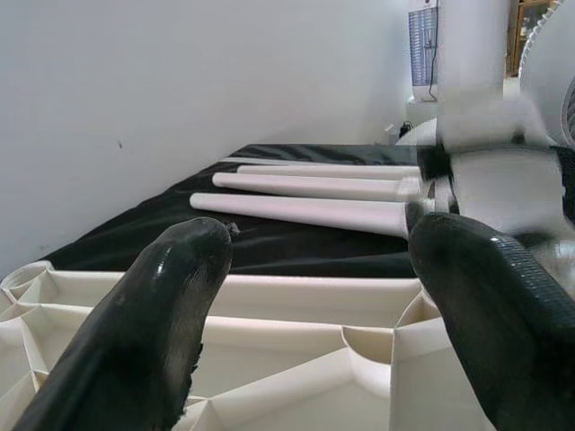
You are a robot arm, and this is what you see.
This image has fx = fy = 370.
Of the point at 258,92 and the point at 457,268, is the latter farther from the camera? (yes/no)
no
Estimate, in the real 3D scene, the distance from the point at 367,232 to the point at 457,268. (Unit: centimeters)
39.9 centimetres
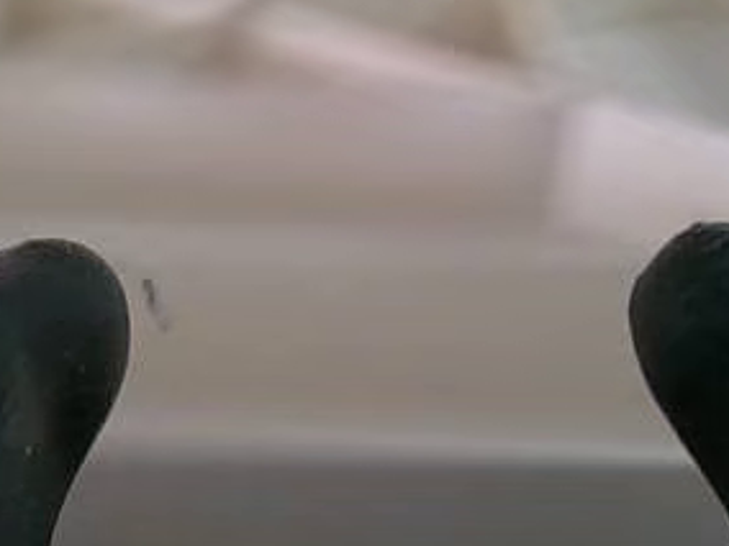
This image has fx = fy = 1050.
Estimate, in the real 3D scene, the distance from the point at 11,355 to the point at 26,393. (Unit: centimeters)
0.3 centimetres
